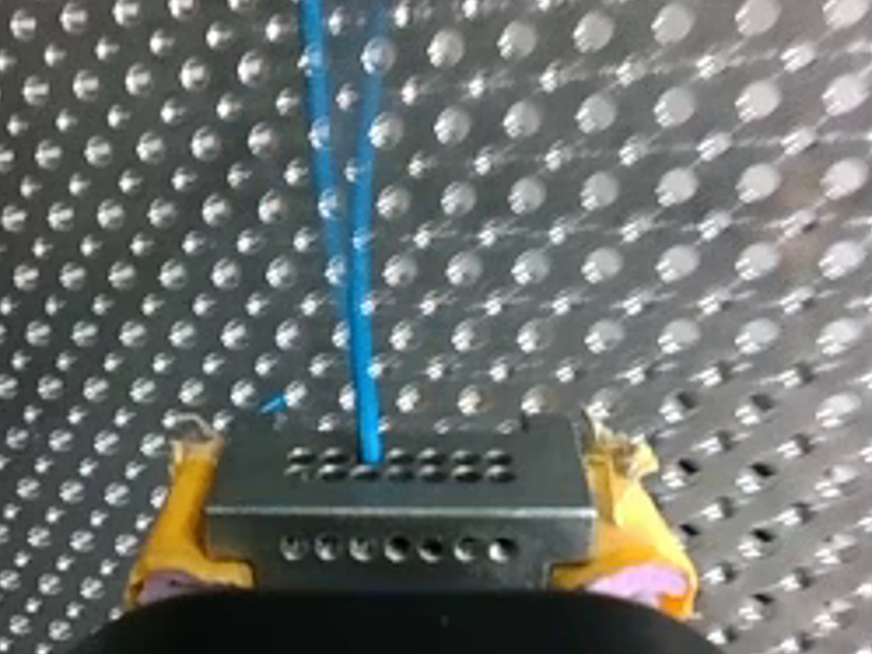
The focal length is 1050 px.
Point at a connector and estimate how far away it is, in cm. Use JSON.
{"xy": [393, 473], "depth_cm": 12.0}
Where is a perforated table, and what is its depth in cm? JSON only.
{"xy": [845, 250], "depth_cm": 26.5}
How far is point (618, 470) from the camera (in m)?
0.128
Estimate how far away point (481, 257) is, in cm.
30.2
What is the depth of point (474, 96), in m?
0.288
